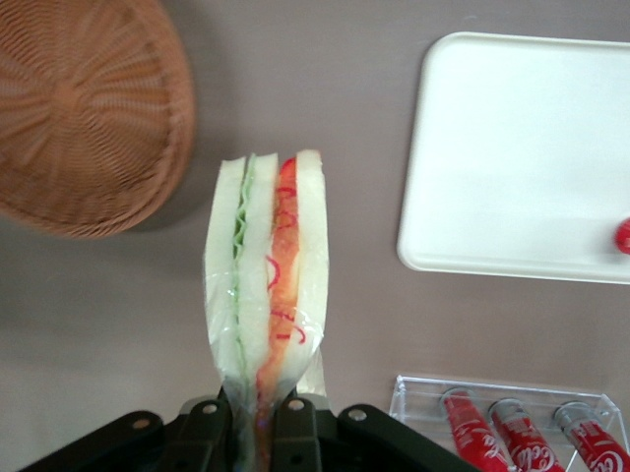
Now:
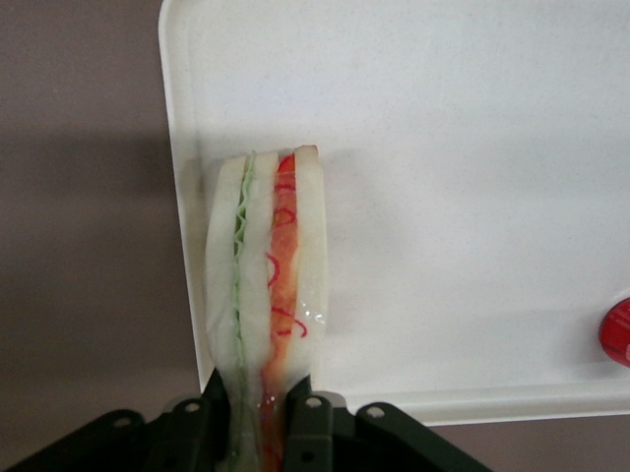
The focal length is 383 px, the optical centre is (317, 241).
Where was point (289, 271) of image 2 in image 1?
moved
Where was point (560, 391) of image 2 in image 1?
[588, 269]
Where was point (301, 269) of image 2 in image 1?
moved
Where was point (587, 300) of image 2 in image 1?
[610, 215]
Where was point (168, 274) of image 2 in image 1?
[392, 179]
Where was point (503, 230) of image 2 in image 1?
[568, 171]
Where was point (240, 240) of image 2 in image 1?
moved
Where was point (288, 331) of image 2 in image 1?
moved
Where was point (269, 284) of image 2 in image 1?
moved
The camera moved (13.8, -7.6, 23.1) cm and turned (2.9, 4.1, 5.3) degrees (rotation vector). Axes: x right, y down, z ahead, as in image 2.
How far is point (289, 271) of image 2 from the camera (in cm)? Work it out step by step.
Match in image 1: it moved, so can't triangulate
Estimated depth ≈ 14.5 cm
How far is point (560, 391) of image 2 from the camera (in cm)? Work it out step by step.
Match in image 1: (588, 269)
Lens distortion: small
Corrected for the turn = (588, 269) rotated by (-2.9, -4.1, -5.3) degrees = (552, 264)
Parallax in y = 264 - 391 = -127 px
Pixels from centre = 264 - 241 = 23 px
Depth = (focal length * move down - pixels from centre * move ahead) / parallax = (383 * (-7.6) - 23 * 23.1) / (-127) = (-2910.8 - 531.3) / (-127) = -3442.1 / (-127) = 27.1 cm
